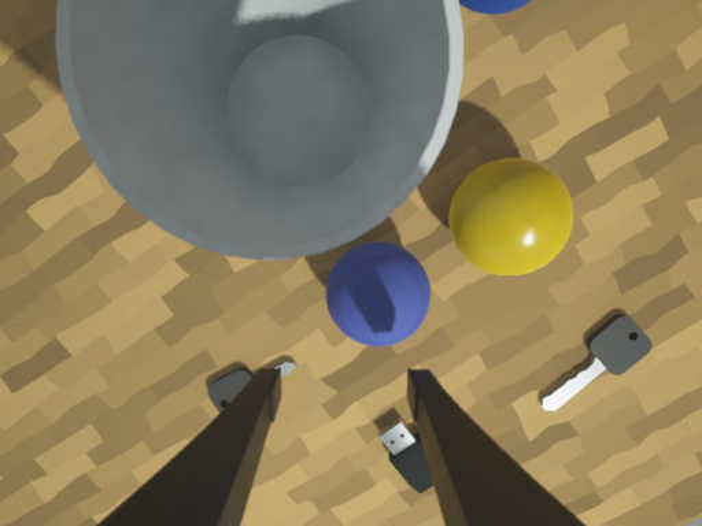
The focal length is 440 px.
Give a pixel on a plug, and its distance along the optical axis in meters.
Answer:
[407, 455], 0.194 meters

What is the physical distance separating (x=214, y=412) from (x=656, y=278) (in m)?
0.202

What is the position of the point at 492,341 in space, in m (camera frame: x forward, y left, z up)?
(0.193, -0.062, -0.035)

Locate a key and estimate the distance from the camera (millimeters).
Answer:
[236, 382], 192 millimeters

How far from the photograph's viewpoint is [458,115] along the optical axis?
175 mm

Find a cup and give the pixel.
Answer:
(262, 113)

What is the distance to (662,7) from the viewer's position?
16.8 centimetres

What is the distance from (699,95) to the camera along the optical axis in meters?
0.174

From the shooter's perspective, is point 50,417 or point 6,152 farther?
point 50,417

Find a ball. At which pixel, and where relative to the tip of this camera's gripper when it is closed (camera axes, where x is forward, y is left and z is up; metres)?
(377, 293), offset (0.012, -0.011, 0.027)

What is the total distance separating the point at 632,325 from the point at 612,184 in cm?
6.1

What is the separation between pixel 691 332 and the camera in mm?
192

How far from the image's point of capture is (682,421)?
0.200 m

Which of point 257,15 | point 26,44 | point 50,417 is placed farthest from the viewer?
point 50,417

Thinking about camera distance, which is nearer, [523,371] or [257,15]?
[257,15]

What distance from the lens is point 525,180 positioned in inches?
5.61

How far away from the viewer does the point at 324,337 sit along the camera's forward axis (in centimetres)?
19.2

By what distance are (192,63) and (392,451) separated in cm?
17.3

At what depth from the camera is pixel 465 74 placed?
17.2cm

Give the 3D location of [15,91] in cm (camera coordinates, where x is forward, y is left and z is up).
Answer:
(17.2, 13.2, 6.8)

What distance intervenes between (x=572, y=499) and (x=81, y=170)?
263 mm
